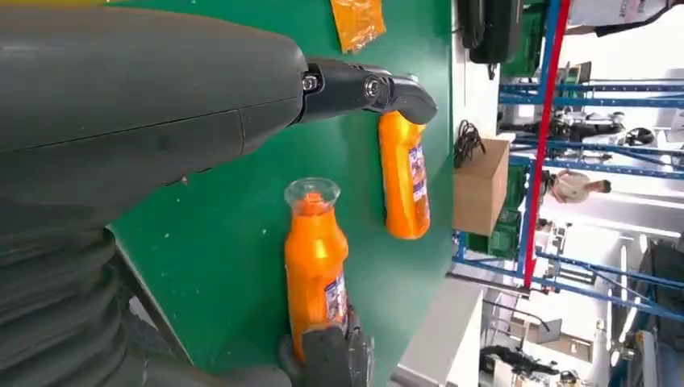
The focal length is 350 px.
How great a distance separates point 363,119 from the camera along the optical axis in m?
0.56

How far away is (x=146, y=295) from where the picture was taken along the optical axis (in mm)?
304

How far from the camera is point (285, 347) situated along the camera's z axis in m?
0.44

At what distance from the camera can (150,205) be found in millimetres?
295

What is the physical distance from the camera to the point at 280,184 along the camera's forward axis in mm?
424

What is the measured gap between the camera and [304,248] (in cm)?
38.7
